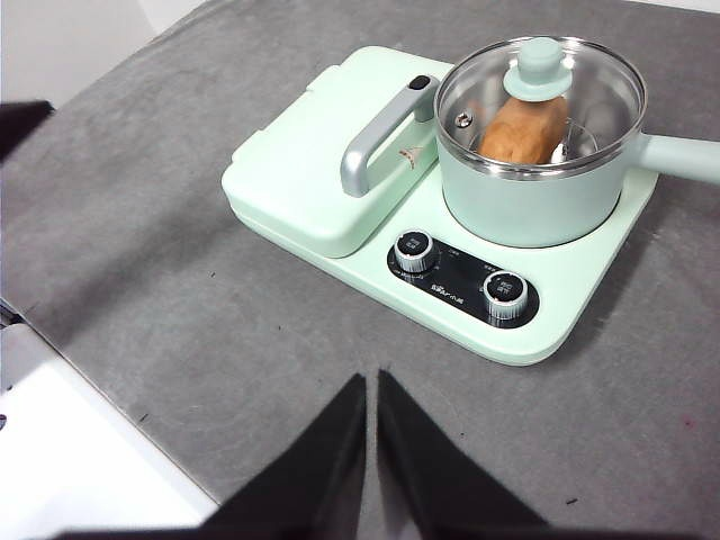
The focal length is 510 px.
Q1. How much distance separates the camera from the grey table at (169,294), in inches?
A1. About 21.1 in from the camera.

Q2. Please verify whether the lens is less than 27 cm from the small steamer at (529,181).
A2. no

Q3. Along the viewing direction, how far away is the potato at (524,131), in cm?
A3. Maybe 38.9 cm.

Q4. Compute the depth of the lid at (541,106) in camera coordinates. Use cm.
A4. The lid at (541,106) sits about 39.2 cm away.

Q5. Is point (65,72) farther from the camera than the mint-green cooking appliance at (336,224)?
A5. yes

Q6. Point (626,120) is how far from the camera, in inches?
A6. I'd say 15.1 in.

